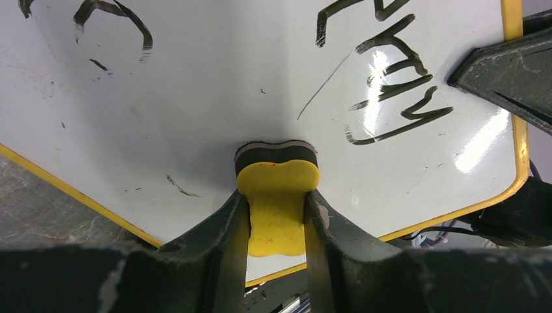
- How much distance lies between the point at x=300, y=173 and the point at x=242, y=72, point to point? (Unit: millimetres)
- 48 millimeters
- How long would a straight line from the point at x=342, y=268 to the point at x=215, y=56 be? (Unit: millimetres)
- 88 millimeters
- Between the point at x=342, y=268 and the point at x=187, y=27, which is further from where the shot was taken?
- the point at x=187, y=27
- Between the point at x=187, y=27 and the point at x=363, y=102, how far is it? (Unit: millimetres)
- 76 millimeters
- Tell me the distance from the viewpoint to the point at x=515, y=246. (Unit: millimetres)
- 330 millimeters
